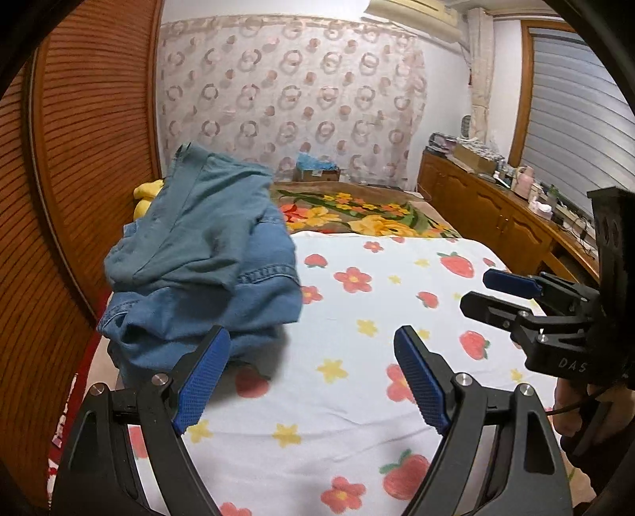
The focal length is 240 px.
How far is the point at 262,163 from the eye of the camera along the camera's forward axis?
6.246ft

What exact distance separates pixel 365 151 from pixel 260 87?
104.7 centimetres

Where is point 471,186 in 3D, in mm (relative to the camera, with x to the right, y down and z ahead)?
(1184, -599, 1458)

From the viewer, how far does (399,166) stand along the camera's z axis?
79.21 inches

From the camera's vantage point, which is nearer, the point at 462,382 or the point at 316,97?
the point at 462,382

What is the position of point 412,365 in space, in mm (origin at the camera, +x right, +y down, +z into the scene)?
(40, 39, 86)

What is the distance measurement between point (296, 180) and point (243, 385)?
6.303ft

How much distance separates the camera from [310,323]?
27.0 centimetres

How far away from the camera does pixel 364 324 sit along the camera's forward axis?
275 millimetres

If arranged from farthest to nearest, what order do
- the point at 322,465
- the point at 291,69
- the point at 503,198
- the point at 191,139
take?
the point at 191,139, the point at 291,69, the point at 503,198, the point at 322,465

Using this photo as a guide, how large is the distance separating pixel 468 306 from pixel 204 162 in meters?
0.305

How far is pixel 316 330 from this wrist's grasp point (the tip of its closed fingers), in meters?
0.137

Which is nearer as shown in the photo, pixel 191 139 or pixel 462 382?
pixel 462 382

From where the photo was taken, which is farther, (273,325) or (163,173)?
(163,173)

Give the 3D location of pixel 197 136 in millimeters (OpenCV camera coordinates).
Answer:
(-944, -1083, 1663)

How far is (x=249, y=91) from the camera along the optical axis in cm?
150.6

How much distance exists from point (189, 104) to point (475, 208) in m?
2.341

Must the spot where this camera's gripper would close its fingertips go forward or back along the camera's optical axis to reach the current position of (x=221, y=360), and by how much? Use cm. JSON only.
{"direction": "back", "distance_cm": 3.3}

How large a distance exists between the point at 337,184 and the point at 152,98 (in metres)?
1.138

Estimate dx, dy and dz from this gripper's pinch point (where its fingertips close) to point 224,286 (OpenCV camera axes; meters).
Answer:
(-0.063, -0.021, 0.040)

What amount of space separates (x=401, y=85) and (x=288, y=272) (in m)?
2.203

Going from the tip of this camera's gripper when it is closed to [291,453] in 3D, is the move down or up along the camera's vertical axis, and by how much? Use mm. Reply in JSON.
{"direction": "down", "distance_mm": 122}

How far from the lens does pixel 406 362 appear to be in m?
0.092

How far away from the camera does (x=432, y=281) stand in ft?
1.154

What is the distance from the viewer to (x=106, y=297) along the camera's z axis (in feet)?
1.766

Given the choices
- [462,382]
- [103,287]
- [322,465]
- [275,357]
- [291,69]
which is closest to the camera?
[462,382]

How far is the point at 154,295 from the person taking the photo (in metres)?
0.162
